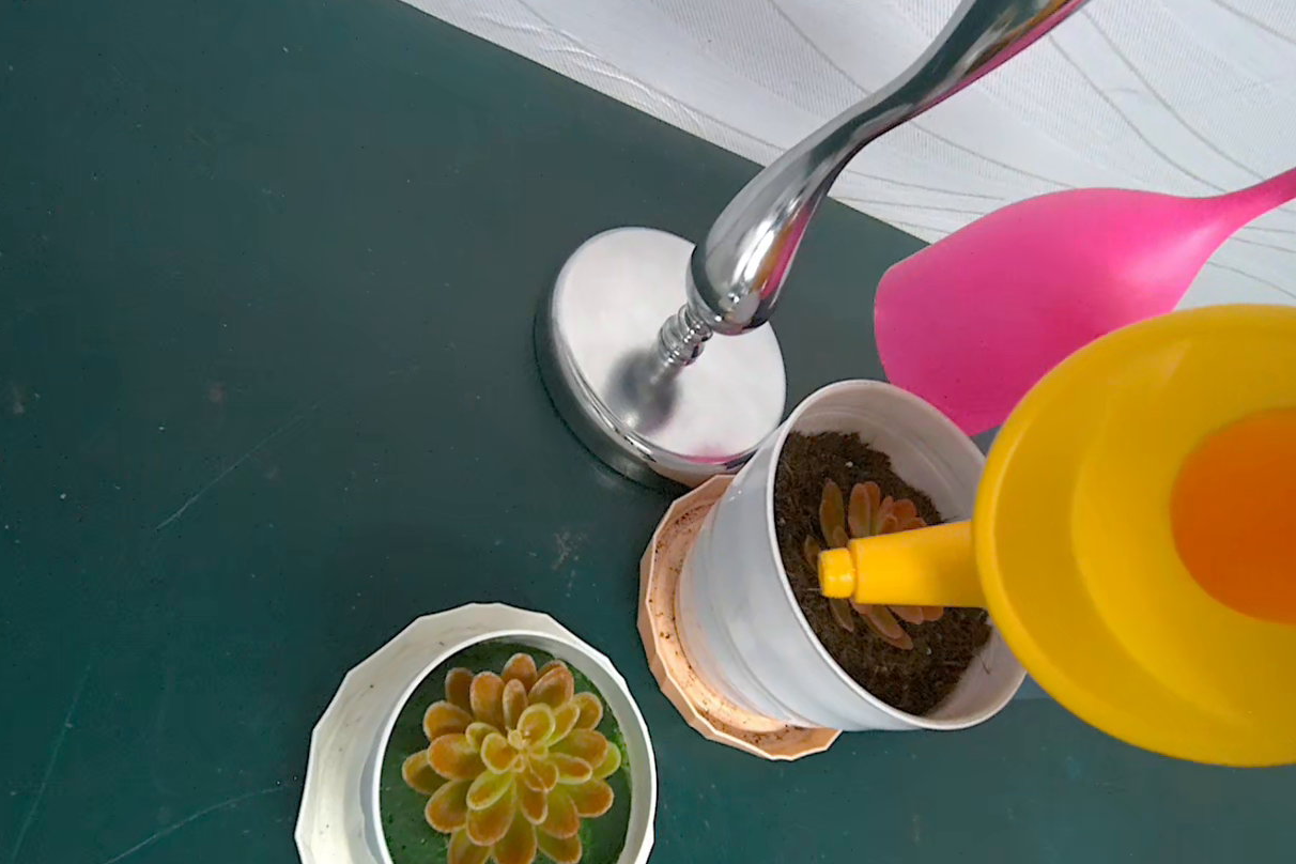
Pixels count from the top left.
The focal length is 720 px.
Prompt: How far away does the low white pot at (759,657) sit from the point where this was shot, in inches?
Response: approx. 10.6 inches

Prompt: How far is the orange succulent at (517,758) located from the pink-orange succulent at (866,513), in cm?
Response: approx. 15.8 centimetres

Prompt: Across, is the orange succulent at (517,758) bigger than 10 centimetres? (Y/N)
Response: N

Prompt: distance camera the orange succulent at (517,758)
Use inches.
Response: approx. 8.4 inches

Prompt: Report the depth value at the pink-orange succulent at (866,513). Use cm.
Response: approx. 28.3 centimetres

